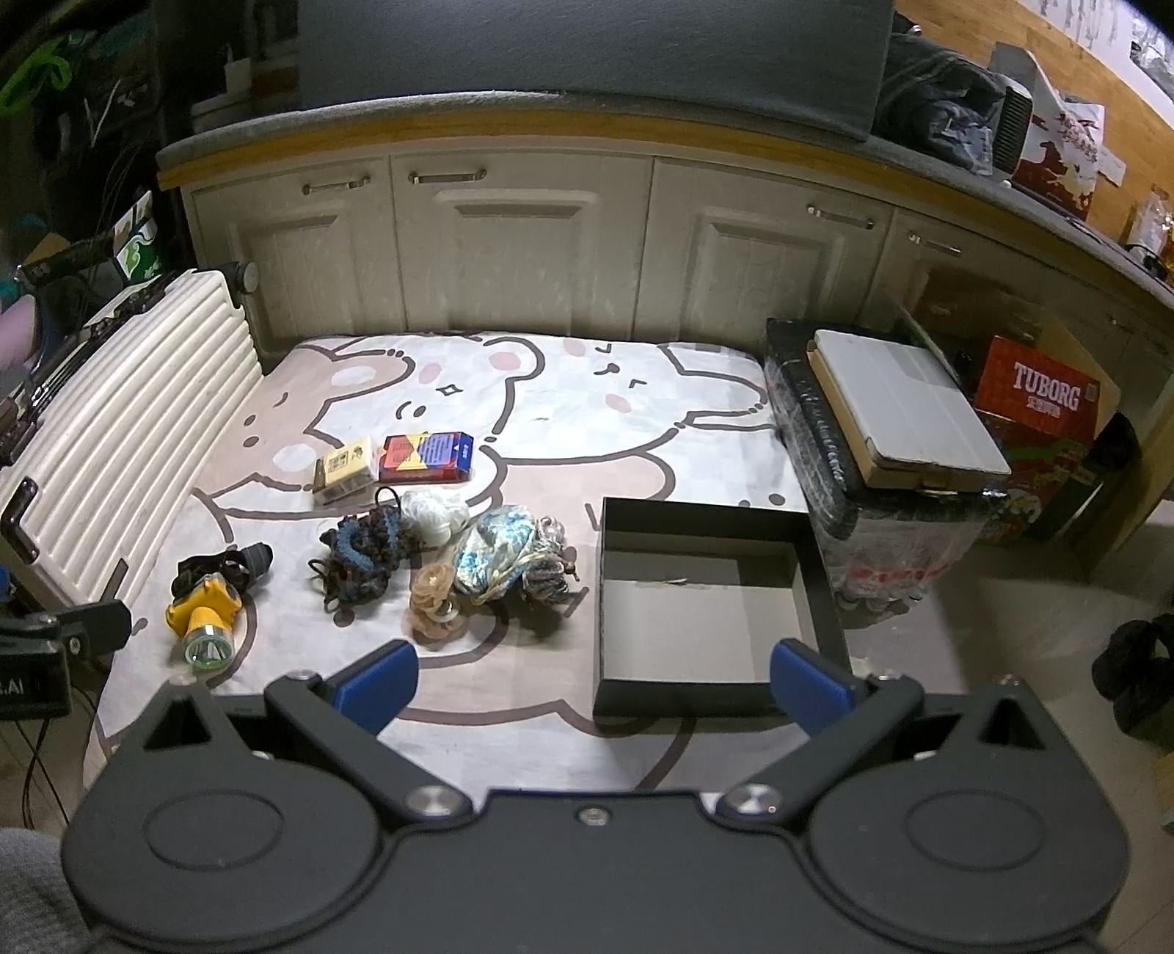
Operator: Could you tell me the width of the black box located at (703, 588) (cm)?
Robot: Best guess: 20.7 centimetres.
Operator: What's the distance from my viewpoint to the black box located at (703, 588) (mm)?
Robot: The camera is 502 millimetres from the black box located at (703, 588).
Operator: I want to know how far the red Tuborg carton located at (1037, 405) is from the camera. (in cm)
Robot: 57.7 centimetres or so.
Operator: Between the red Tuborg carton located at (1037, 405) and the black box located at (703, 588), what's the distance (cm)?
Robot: Estimated: 56.5 centimetres.
